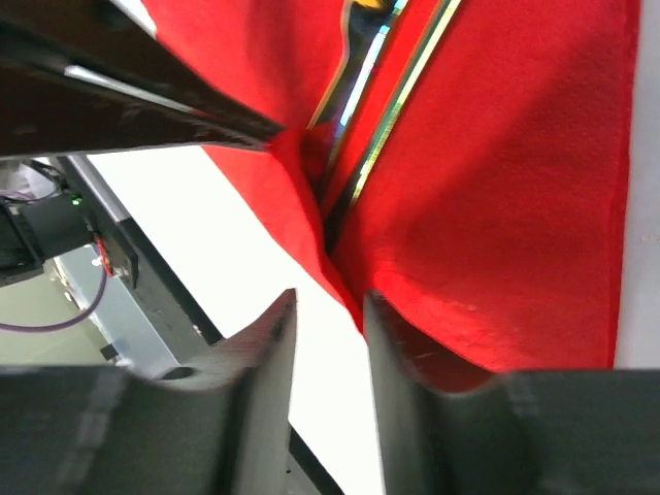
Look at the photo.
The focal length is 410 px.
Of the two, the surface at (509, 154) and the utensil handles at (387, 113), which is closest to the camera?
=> The surface at (509, 154).
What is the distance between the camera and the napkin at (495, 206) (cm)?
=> 12.5 cm.
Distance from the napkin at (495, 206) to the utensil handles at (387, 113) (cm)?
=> 4.8 cm.
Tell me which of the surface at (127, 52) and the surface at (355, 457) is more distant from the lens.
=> The surface at (355, 457).
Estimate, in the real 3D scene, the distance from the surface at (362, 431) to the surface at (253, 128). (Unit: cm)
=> 19.0 cm.
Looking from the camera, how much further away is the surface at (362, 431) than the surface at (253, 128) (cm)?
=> 9.5 cm.
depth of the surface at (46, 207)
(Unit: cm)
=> 43.3 cm.
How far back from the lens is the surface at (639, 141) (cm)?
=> 9.4 cm.
